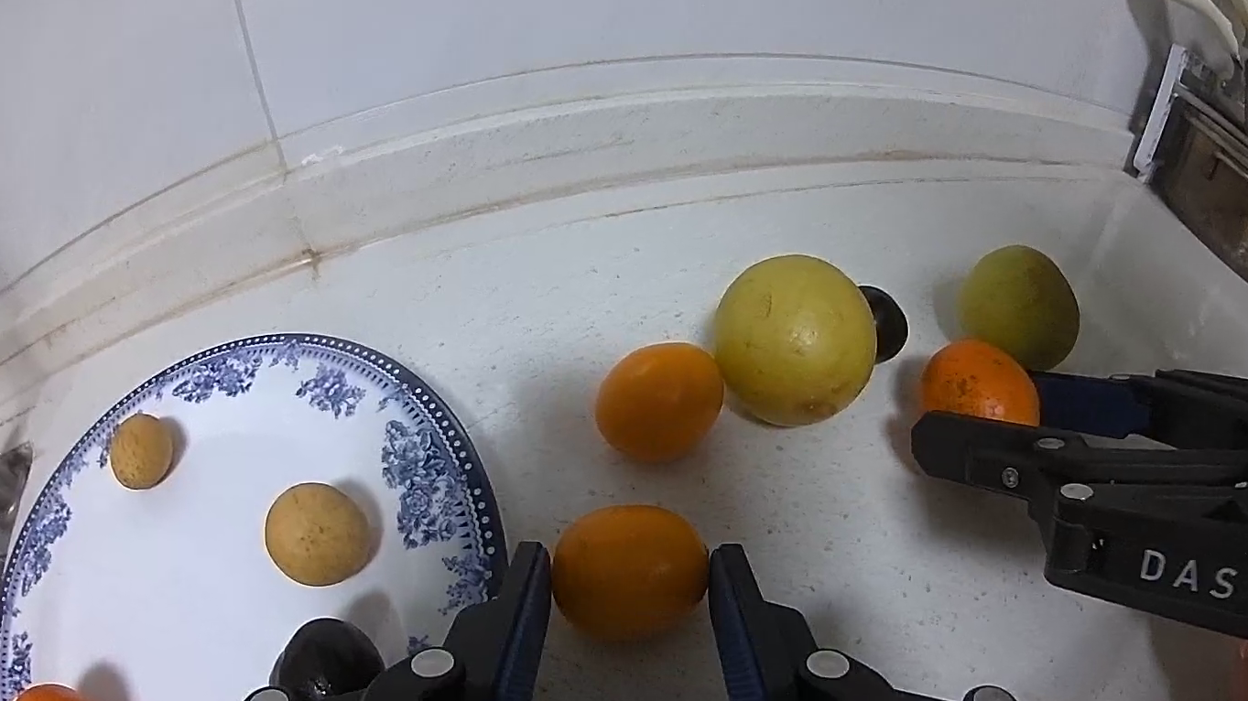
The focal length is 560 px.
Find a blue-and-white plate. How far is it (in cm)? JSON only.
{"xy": [185, 643], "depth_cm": 11.6}
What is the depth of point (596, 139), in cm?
24.6
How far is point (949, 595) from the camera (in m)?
0.13
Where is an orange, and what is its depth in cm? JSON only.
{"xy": [627, 565], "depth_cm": 11.0}
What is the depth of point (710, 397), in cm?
15.0
